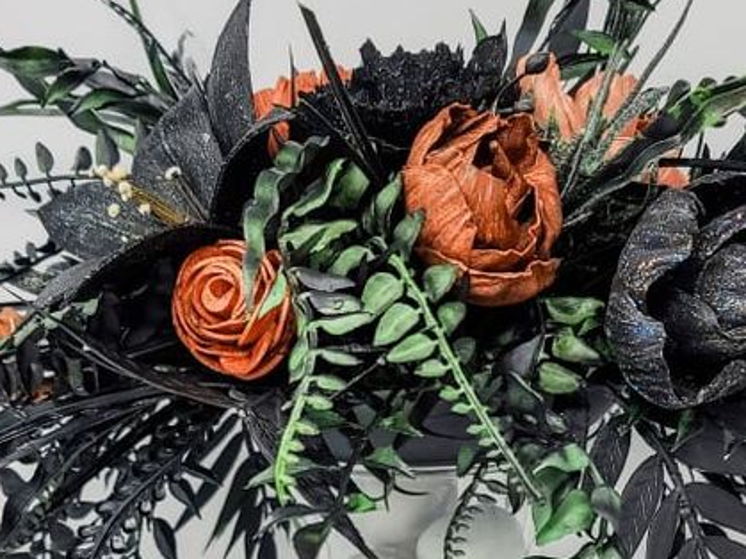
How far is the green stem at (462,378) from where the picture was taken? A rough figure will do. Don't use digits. seventy-four centimetres
